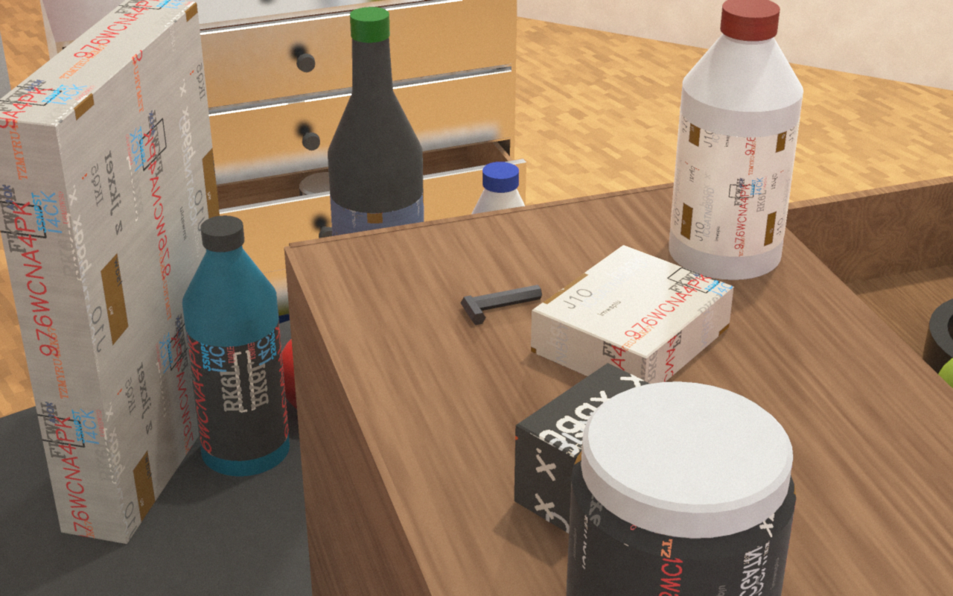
From where the picture was taken, the jar @ (680, 496) is about forty-eight centimetres away.
The 3D distance between the box @ (631, 317) and the bottle @ (735, 149) comes to eleven centimetres.
Judging by eye, the box @ (631, 317) is seventy-two centimetres from the camera.
Measured in 3D, the distance from the spot at (324, 117) to the spot at (645, 433) is one hundred seventy-one centimetres.
The bottle @ (735, 149) is at a depth of seventy-six centimetres.
Seen from the camera, of the spot at (97, 430) and the spot at (7, 372) the further one is the spot at (7, 372).
The spot at (324, 117) appears at a camera distance of two hundred seventeen centimetres.
The spot at (645, 433) is at a depth of fifty-one centimetres.
